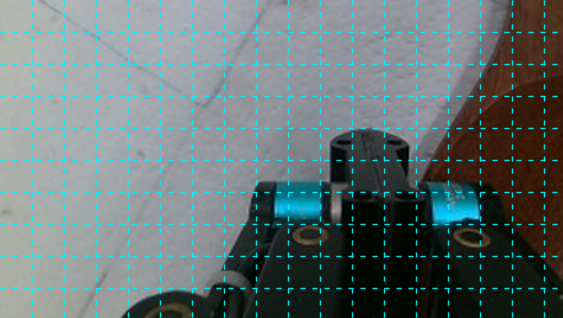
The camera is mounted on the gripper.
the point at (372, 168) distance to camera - 8 centimeters
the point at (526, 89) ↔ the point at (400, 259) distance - 4 centimeters
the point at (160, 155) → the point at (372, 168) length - 7 centimeters
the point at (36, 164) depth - 14 centimeters
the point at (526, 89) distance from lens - 8 centimeters
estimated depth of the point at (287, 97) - 11 centimeters
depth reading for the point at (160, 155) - 12 centimeters
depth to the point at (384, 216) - 7 centimeters
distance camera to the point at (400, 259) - 7 centimeters
